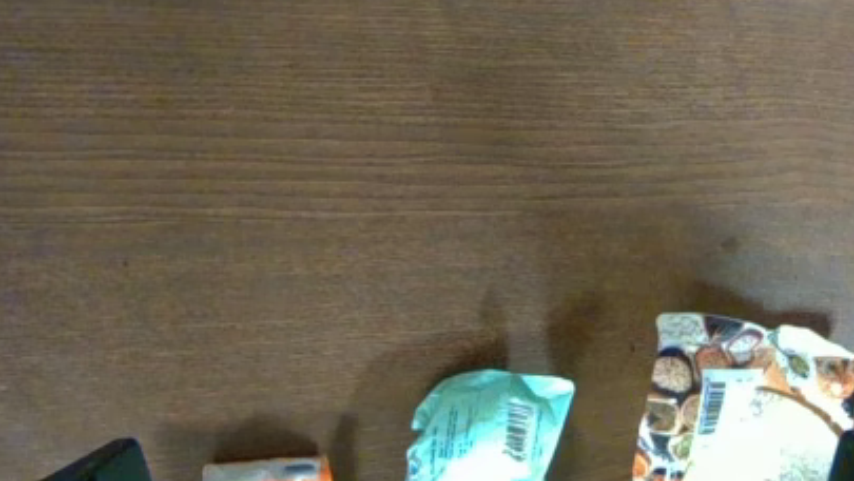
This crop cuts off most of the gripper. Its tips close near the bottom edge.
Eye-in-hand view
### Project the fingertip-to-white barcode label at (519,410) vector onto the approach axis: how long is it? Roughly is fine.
156 millimetres

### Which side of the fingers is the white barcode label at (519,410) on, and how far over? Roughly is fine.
Right: 10 millimetres

